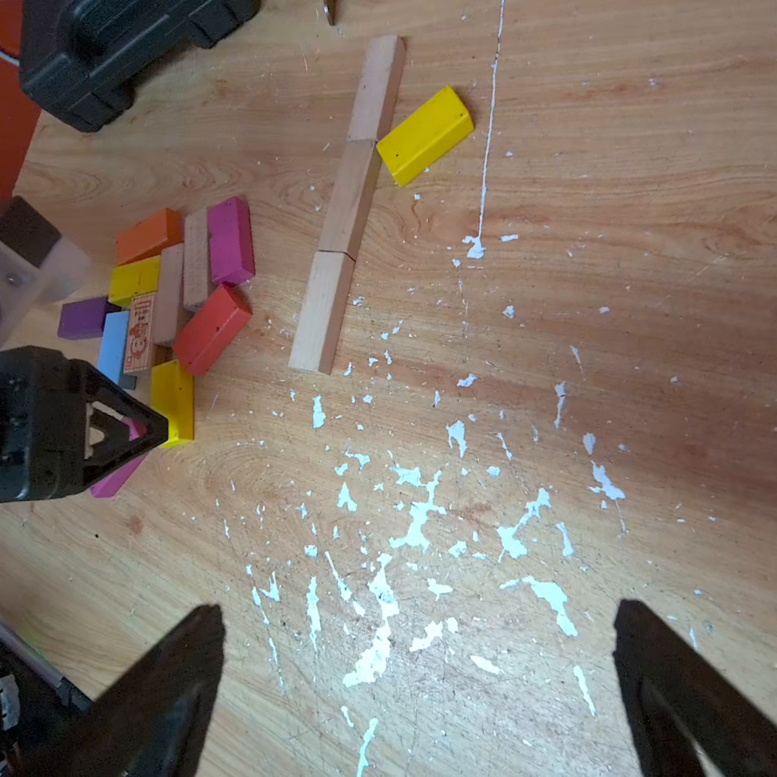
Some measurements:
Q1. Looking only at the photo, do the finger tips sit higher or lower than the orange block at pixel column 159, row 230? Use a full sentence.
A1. In the photo, the finger tips appear lower than the orange block at pixel column 159, row 230.

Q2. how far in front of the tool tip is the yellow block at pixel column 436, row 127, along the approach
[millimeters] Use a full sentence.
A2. For the fingertips to be even with the yellow block at pixel column 436, row 127, the arm must advance 255mm.

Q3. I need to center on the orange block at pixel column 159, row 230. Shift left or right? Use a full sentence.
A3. Relative to the gripper, the orange block at pixel column 159, row 230 is on the left.

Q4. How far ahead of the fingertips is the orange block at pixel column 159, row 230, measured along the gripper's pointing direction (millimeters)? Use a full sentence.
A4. The axial distance from the jaws to the orange block at pixel column 159, row 230 is 313mm.

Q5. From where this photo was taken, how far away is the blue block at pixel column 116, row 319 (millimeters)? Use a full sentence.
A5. Measured from the camera, the blue block at pixel column 116, row 319 is 365mm away.

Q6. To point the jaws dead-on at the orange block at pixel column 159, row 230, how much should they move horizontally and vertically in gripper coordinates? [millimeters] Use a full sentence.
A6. To line the gripper up with the orange block at pixel column 159, row 230 in its own frame, it should move 222mm to the left and 29mm up.

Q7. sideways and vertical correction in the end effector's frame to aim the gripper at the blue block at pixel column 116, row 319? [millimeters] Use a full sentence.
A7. To line the gripper up with the blue block at pixel column 116, row 319 in its own frame, it should move 258mm to the left and 33mm down.

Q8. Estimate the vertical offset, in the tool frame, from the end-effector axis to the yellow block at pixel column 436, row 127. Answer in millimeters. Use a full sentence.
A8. The TCP, moving up or down in gripper coordinates to center on the yellow block at pixel column 436, row 127, needs to go 98mm up.

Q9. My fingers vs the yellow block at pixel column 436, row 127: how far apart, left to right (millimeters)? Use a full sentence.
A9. The left-right offset of the yellow block at pixel column 436, row 127 with respect to the end effector is 7mm to the right.

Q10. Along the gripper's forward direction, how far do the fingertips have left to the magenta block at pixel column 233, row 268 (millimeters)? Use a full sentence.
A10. In the pointing direction, the distance still to close between the jaws and the magenta block at pixel column 233, row 268 is 263mm.

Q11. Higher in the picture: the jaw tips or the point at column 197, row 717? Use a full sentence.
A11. In the picture, the jaw tips appear higher than the point at column 197, row 717.

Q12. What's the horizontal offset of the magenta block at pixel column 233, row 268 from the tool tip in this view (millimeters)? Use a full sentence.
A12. Measured left/right from the fingertips, the magenta block at pixel column 233, row 268 sits 143mm to the left.

